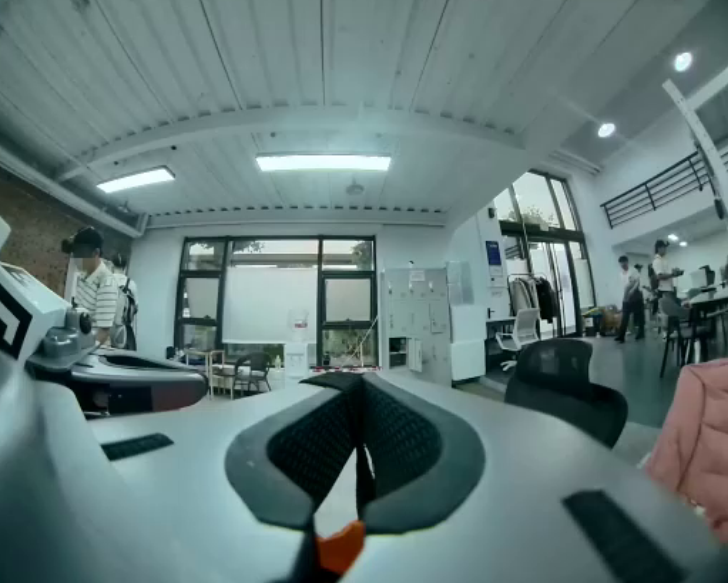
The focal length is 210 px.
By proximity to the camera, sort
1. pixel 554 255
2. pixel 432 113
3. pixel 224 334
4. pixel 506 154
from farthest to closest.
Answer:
pixel 554 255 > pixel 224 334 > pixel 506 154 > pixel 432 113

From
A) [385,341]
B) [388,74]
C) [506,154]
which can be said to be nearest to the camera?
[388,74]

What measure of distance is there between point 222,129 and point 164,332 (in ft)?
11.893

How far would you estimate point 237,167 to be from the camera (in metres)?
2.110

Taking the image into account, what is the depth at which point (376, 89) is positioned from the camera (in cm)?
127.0

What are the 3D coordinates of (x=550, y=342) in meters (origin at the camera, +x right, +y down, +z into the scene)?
(0.665, 0.200, 0.632)

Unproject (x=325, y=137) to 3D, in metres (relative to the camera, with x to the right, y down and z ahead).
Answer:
(-0.381, -1.516, 1.795)

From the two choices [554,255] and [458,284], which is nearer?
[458,284]

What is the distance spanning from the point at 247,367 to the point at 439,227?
3959 mm

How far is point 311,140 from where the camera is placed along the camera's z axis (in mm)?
1819

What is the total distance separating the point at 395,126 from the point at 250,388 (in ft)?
12.338

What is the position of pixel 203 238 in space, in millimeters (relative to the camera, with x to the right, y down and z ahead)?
(-3072, -941, 3435)

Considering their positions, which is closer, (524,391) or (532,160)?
(524,391)

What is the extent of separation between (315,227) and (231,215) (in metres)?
1.490

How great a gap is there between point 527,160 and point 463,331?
2.306 metres

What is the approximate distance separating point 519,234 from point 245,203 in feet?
18.157

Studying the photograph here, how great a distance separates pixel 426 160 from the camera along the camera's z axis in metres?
2.167

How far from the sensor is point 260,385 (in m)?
2.965

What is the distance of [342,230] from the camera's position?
361.3cm

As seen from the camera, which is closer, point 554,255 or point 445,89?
point 445,89

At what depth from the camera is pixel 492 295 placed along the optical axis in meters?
3.543

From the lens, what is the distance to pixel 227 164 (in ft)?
6.657

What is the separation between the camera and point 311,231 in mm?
3571
